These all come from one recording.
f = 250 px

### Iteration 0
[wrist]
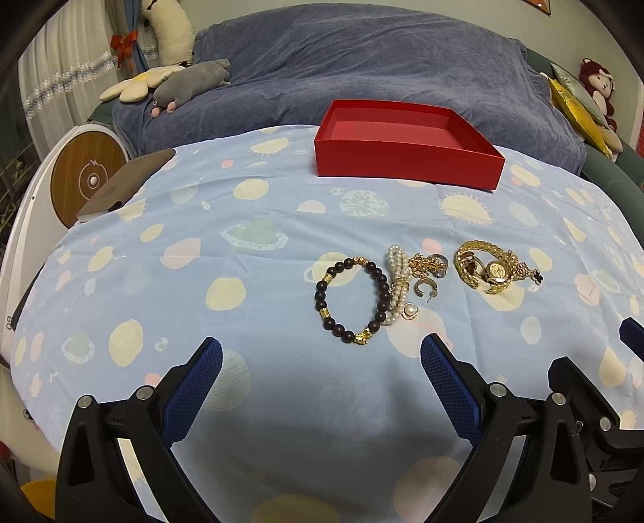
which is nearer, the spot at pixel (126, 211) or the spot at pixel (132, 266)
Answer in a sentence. From the camera's viewpoint, the closer of the spot at pixel (126, 211) and the spot at pixel (132, 266) is the spot at pixel (132, 266).
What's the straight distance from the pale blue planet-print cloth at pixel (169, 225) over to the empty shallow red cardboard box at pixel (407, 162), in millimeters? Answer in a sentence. The Euclidean distance from the pale blue planet-print cloth at pixel (169, 225) to the empty shallow red cardboard box at pixel (407, 162) measures 292 millimeters.

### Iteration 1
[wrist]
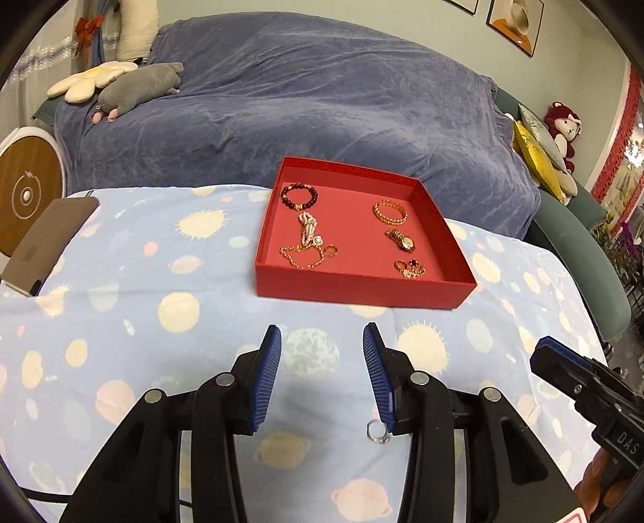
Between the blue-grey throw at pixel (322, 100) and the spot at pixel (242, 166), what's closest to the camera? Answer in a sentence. Between the blue-grey throw at pixel (322, 100) and the spot at pixel (242, 166), the one more in the foreground is the spot at pixel (242, 166).

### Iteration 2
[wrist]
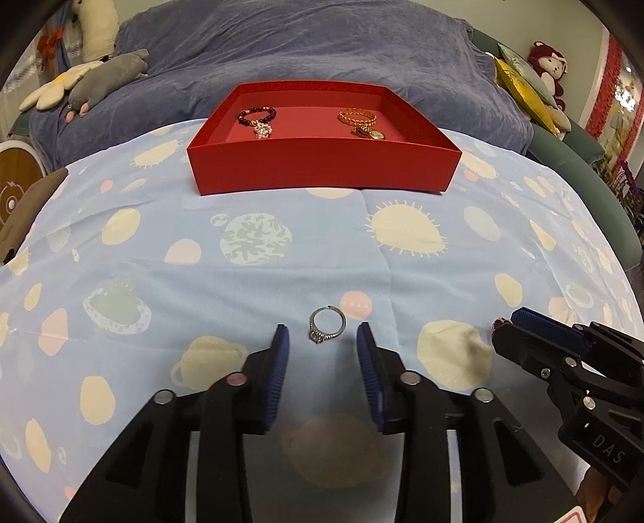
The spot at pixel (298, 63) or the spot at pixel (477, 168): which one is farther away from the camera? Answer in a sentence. As for the spot at pixel (298, 63) and the spot at pixel (477, 168), the farther away is the spot at pixel (298, 63).
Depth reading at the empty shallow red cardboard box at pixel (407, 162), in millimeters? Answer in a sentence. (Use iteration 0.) The range from the camera to the empty shallow red cardboard box at pixel (407, 162) is 262 millimeters.
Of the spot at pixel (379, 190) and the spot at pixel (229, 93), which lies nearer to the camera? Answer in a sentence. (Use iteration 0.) Measured from the camera, the closer of the spot at pixel (379, 190) and the spot at pixel (229, 93) is the spot at pixel (379, 190).
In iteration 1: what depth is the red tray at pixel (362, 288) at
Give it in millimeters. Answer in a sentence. The range from the camera to the red tray at pixel (362, 288) is 240 millimeters.
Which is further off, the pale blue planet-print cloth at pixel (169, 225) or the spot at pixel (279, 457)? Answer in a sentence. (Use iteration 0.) Given the pale blue planet-print cloth at pixel (169, 225) and the spot at pixel (279, 457), the farther one from the lens is the pale blue planet-print cloth at pixel (169, 225).
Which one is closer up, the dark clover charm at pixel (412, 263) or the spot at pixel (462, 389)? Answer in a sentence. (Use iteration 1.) Depth-wise, of the dark clover charm at pixel (412, 263) and the spot at pixel (462, 389), the nearer is the spot at pixel (462, 389).
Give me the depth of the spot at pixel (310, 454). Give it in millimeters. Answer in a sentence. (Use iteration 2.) The range from the camera to the spot at pixel (310, 454) is 97 millimeters.
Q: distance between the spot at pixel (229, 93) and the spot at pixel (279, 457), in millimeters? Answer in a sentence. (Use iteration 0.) The 3D distance between the spot at pixel (229, 93) and the spot at pixel (279, 457) comes to 1143 millimeters.
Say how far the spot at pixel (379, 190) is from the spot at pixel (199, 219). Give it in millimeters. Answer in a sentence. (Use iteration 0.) The vector from the spot at pixel (379, 190) to the spot at pixel (199, 219) has a length of 208 millimeters.
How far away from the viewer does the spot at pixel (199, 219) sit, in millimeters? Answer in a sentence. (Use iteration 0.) From where the picture was taken, the spot at pixel (199, 219) is about 255 millimeters away.
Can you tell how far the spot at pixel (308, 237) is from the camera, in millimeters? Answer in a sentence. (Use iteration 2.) The depth of the spot at pixel (308, 237) is 178 millimeters.
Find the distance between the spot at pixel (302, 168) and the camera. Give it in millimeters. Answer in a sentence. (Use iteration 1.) The spot at pixel (302, 168) appears at a camera distance of 385 millimeters.
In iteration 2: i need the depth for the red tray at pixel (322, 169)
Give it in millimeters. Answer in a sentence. The red tray at pixel (322, 169) sits 195 millimeters from the camera.
